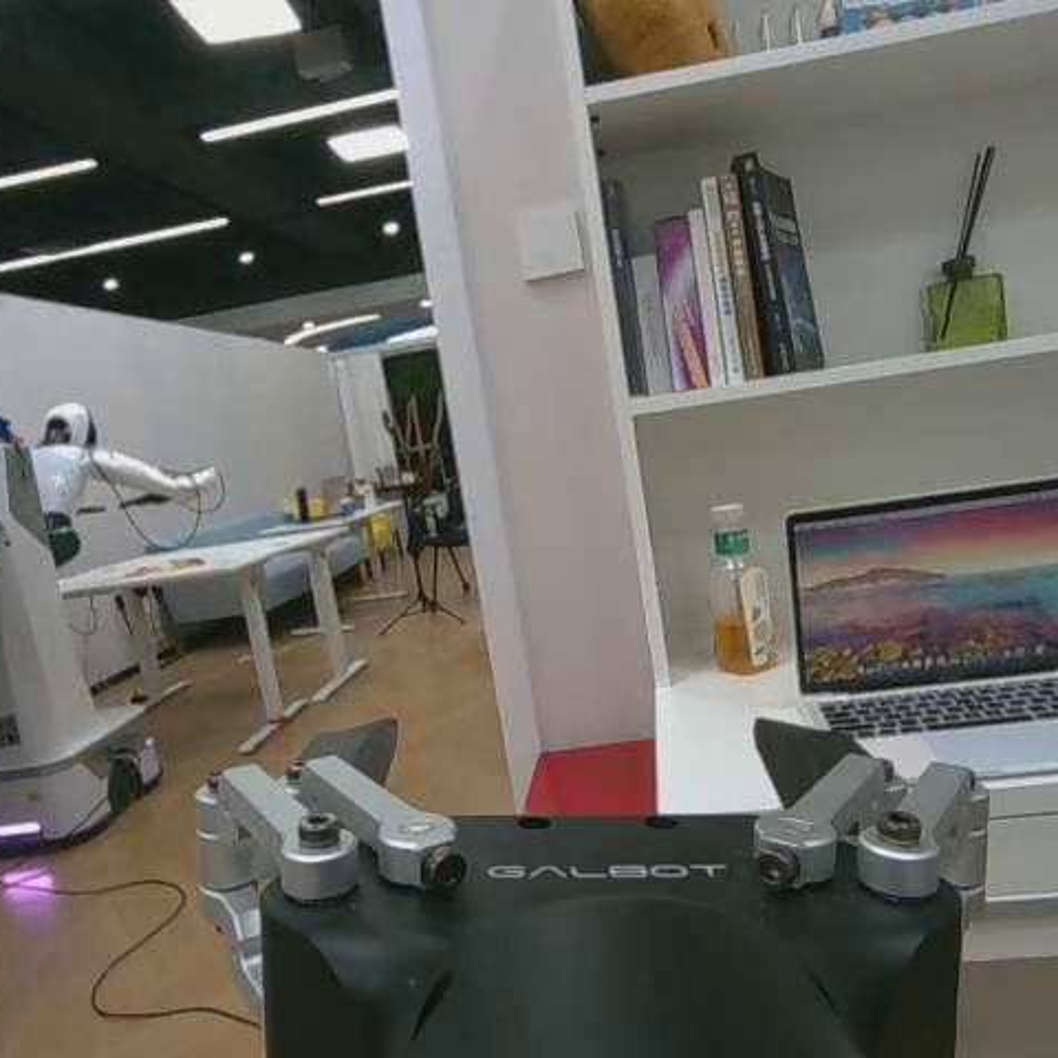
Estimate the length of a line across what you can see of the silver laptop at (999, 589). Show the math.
Real size ~ 25.2 cm
Edges: (987, 490), (1022, 772)
Size in pixels = sqrt((1022 - 987)**2 + (772 - 490)**2) = 284 px
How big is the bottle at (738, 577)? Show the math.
Real size ~ 20.9 cm
Edges: (732, 504), (746, 674)
Size in pixels = sqrt((746 - 732)**2 + (674 - 504)**2) = 171 px
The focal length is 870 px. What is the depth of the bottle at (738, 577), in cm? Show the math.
Distance from the camera = focal length * real size / size in pixels = 870 * 20.9 / 171 = 106.3 cm
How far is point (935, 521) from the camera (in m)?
0.828
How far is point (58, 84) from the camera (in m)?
5.308
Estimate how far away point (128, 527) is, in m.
4.978
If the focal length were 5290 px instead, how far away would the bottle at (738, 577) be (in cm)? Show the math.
Distance from the camera = focal length * real size / size in pixels = 5290 * 20.9 / 171 = 646.6 cm
